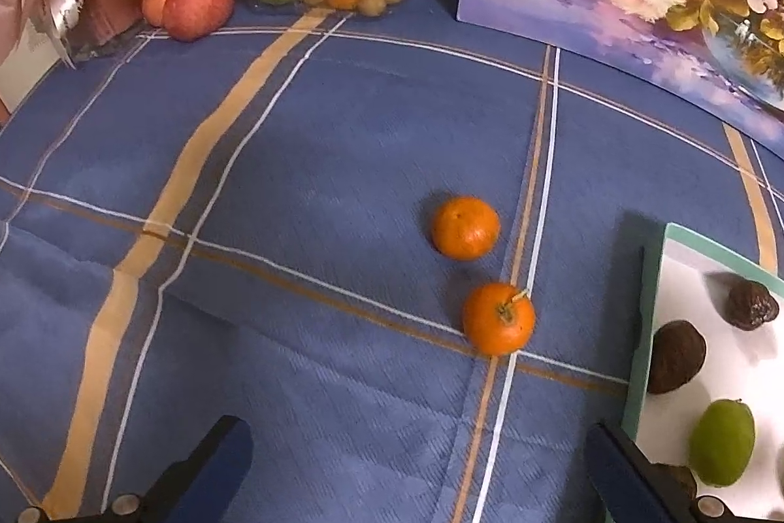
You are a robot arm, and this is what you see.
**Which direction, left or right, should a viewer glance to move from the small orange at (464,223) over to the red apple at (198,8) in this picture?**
Left

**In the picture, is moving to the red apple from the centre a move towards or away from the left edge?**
Towards

